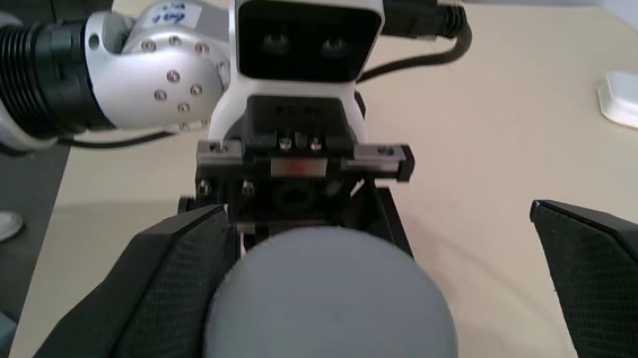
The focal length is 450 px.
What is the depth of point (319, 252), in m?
0.090
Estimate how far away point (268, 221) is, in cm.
16.6
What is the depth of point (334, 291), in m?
0.083
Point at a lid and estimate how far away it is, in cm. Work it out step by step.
Pixel: (330, 341)
Edges: (204, 338), (456, 338)
Size in pixels = 456 − 204 = 252 px
Actual size ≈ 4.5 cm
Distance from the camera = focal length × actual size / size in pixels = 450 × 4.5 / 252 = 8.0 cm
